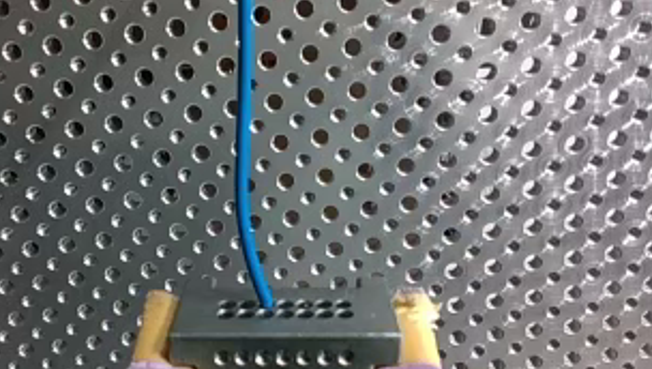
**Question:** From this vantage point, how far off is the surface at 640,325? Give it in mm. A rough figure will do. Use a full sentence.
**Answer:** From the viewpoint of this photo, the surface at 640,325 is 355 mm away.

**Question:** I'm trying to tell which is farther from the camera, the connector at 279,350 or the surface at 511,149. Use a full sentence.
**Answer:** In terms of distance to the camera, between the connector at 279,350 and the surface at 511,149 the larger belongs to the surface at 511,149.

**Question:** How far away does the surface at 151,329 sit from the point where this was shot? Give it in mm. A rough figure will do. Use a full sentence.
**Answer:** In camera coordinates, the surface at 151,329 has a depth of 114 mm.

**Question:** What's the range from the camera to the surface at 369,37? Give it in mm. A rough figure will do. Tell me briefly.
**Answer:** The surface at 369,37 is at a depth of 305 mm.

